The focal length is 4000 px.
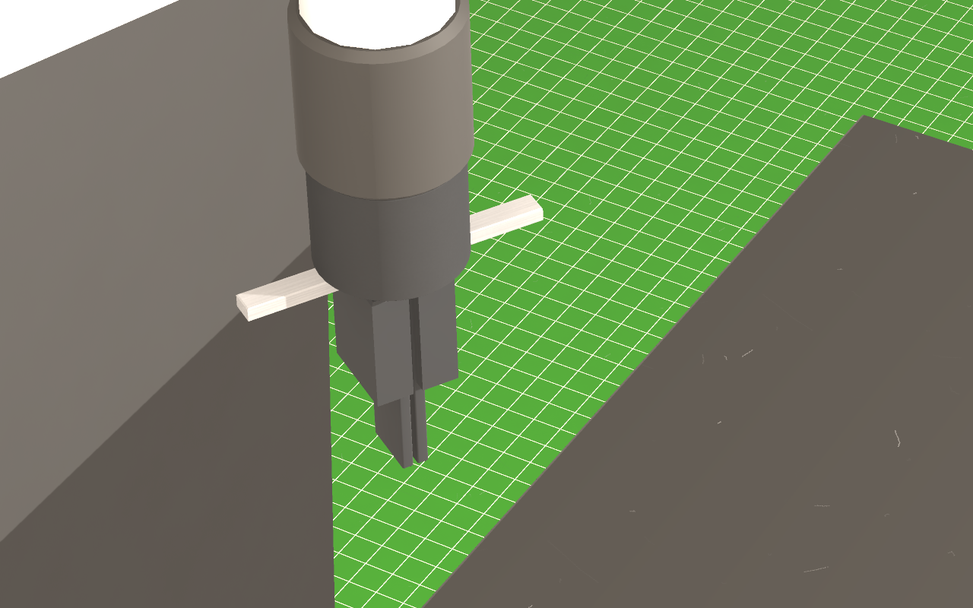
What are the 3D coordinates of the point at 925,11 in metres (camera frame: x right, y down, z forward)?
(0.394, -0.262, 3.593)

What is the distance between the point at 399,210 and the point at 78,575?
0.77 metres

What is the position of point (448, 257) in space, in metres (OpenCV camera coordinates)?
(-0.013, -0.016, 1.394)

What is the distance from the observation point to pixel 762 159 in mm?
3410

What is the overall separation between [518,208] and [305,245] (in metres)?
0.78

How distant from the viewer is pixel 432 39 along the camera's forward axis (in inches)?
52.41

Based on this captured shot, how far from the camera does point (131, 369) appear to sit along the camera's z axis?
6.814 ft

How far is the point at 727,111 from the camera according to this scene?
3.47 meters

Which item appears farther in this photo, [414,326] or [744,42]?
[744,42]

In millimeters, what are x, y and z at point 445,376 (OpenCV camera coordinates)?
(-15, 26, 1441)

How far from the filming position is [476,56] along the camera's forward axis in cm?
353.1

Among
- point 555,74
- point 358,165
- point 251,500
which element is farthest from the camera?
point 555,74

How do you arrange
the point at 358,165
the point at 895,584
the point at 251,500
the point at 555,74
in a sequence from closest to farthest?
the point at 358,165 → the point at 895,584 → the point at 251,500 → the point at 555,74

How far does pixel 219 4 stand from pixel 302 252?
0.21 m

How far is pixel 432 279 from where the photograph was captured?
1.39 m

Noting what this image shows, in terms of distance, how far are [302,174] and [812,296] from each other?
418 mm

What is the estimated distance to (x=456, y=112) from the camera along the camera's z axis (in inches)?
53.36

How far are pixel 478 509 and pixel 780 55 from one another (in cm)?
67.5

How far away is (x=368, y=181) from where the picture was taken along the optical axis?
1358 millimetres

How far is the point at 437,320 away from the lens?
4.667 ft

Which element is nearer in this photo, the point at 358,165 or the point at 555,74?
the point at 358,165

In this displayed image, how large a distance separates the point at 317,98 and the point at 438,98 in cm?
4.1
